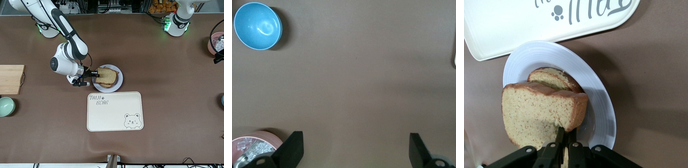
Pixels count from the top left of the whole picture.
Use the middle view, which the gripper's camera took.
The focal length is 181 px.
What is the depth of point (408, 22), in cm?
56.9
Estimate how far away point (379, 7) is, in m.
0.56
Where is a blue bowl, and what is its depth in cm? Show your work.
Position in the image: (258, 26)
Edges: (241, 41), (272, 10)
Apparent span = sqrt((272 - 241)^2 + (41 - 10)^2) = 44 px
Actual span: about 13.5 cm
Distance = focal length * actual span / apparent span = 181 * 13.5 / 44 = 55.5 cm
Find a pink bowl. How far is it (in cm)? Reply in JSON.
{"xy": [246, 146], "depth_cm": 61.3}
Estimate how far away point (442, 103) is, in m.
0.63
